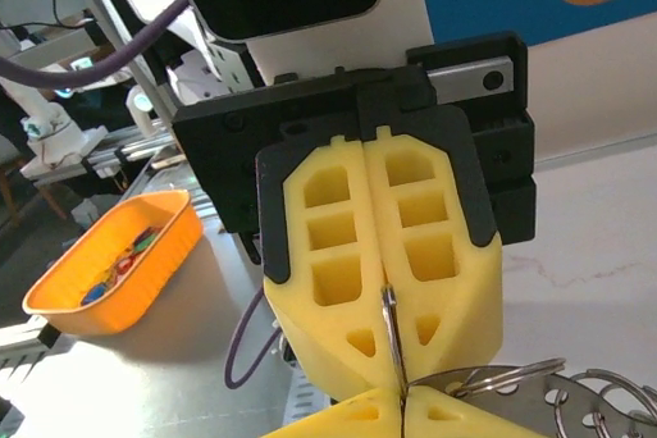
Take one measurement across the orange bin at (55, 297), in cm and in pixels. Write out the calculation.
Physical size ≈ 23.8 cm
Edge pixels: (59, 328), (190, 198)
Apparent size = √((190 − 59)² + (328 − 198)²) = 185 px
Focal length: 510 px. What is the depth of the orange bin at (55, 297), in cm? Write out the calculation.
Distance = focal length × physical size / apparent size = 510 × 23.8 / 185 = 65.6 cm
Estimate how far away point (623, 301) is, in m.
0.470
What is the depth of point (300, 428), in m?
0.073
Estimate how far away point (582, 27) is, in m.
0.644
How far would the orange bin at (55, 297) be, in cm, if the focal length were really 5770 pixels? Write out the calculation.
Distance = focal length × physical size / apparent size = 5770 × 23.8 / 185 = 742.3 cm
